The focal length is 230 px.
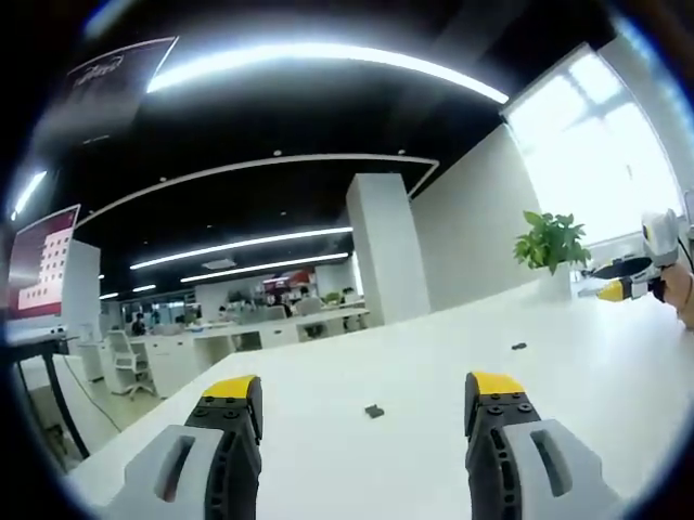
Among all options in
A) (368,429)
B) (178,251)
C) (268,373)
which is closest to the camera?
(368,429)

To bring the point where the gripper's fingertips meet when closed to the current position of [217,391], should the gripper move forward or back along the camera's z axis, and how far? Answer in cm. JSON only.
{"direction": "back", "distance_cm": 4.5}

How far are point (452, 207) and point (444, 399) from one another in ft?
10.148

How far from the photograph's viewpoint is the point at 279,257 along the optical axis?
4782 millimetres

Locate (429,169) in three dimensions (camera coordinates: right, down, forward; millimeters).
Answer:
(1069, -1546, 3075)

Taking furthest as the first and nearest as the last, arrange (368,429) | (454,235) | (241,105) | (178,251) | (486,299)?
(178,251), (454,235), (241,105), (486,299), (368,429)

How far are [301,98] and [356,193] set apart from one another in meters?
1.696

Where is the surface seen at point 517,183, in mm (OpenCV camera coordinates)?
(1683, -943, 1865)

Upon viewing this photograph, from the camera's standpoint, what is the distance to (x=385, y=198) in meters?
3.103

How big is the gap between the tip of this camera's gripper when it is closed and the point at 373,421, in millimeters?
201

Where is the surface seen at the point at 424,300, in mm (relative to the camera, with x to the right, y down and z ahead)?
(915, 386, 3080)

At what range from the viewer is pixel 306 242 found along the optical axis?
485.4 centimetres

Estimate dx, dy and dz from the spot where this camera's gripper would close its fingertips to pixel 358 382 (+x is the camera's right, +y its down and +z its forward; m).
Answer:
(0.002, 0.165, 0.289)

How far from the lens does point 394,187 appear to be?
3160 millimetres

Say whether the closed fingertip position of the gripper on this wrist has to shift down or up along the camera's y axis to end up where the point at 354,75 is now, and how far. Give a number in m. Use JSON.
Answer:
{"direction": "up", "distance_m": 1.749}

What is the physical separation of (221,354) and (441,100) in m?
3.885

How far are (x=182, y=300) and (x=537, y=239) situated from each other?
6068 millimetres

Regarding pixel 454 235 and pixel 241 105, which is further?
pixel 454 235

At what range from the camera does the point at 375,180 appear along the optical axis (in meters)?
3.101

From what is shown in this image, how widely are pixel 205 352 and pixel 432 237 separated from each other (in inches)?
139.49

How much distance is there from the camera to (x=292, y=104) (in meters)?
1.659

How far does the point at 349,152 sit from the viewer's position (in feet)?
8.335

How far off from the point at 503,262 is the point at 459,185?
1.195 meters

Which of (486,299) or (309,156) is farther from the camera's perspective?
(309,156)

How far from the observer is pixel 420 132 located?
227.5cm

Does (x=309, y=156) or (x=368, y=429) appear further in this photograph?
(x=309, y=156)

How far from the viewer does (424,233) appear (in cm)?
360.0
